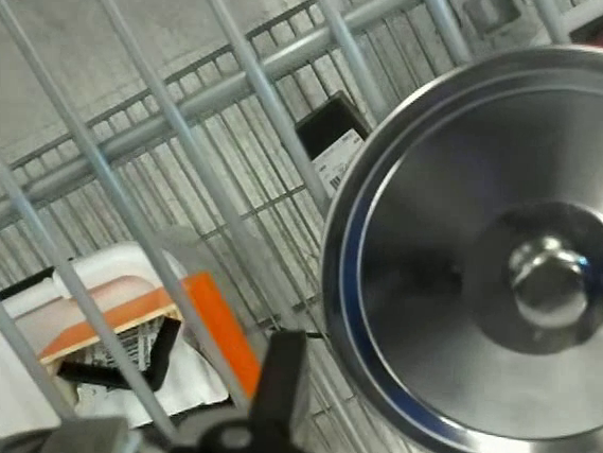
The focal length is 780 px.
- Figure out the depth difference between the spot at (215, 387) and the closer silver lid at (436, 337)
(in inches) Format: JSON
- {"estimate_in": 15}
